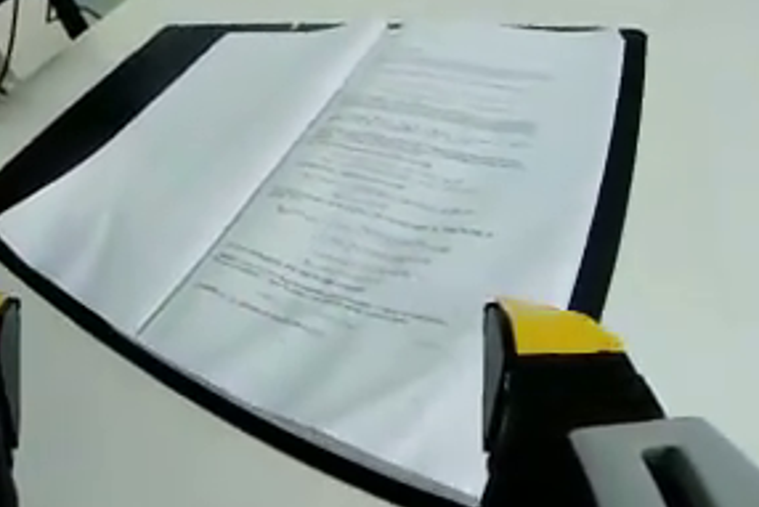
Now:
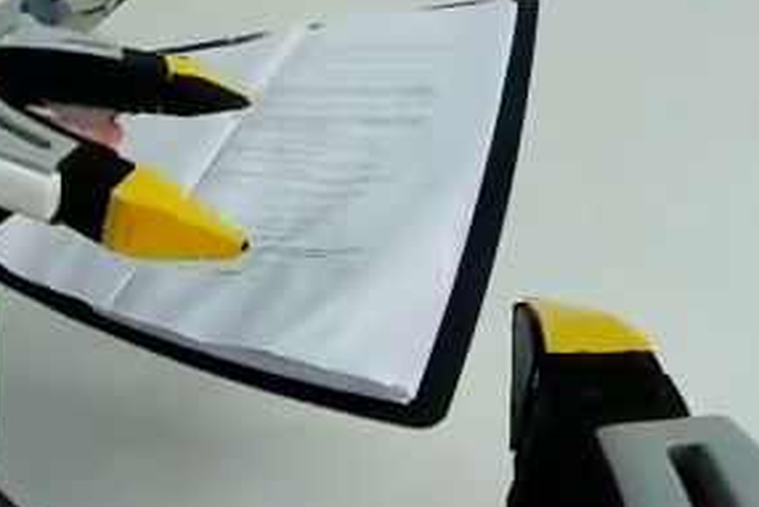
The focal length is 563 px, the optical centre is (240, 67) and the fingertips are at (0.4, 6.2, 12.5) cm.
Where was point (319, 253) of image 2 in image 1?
[395, 315]
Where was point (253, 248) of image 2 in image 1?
[314, 293]
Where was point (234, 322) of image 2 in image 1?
[289, 386]
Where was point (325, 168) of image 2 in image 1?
[404, 207]
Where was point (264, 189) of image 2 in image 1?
[330, 221]
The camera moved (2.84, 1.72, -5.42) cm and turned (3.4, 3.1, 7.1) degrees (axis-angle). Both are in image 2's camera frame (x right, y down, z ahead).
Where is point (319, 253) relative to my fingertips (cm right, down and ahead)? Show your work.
Same point in image 1: (395, 315)
Lens distortion: too large to triangulate
Depth ≈ 26.9 cm
Right of the camera ≈ 4.0 cm
Down from the camera ≈ 9.3 cm
Offset = (right, down, depth) - fingertips = (4.0, 9.3, 26.9) - (0.4, 6.2, 12.5) = (3.6, 3.1, 14.4) cm
Between the fingers? no
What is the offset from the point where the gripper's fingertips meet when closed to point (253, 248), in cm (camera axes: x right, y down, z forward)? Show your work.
Same point in image 1: (314, 293)
Lens distortion: too large to triangulate
Depth ≈ 29.6 cm
Right of the camera ≈ 0.7 cm
Down from the camera ≈ 9.9 cm
Offset = (right, down, depth) - fingertips = (0.7, 9.9, 29.6) - (0.4, 6.2, 12.5) = (0.3, 3.7, 17.1) cm
Between the fingers? no
